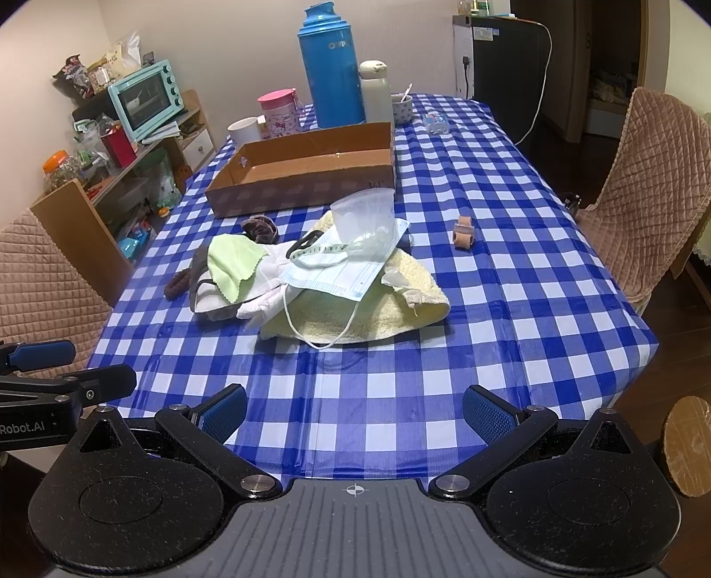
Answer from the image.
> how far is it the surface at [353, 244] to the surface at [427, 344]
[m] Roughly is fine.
As the crow flies, the surface at [353, 244] to the surface at [427, 344] is 0.13 meters.
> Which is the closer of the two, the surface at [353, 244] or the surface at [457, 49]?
Between the surface at [353, 244] and the surface at [457, 49], the one closer to the camera is the surface at [353, 244].
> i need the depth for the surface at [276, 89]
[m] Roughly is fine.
Measured from the camera, the surface at [276, 89] is 1.27 meters away.
